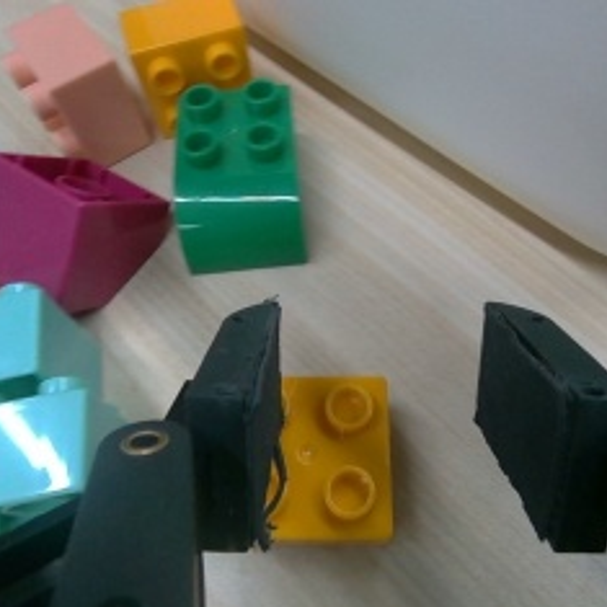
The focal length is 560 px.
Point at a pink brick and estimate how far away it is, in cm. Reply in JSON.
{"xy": [60, 63], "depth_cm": 14.5}
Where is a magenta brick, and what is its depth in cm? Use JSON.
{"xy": [73, 226], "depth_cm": 12.5}
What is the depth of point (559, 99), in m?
0.110
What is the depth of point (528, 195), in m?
0.137
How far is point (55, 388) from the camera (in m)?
0.105
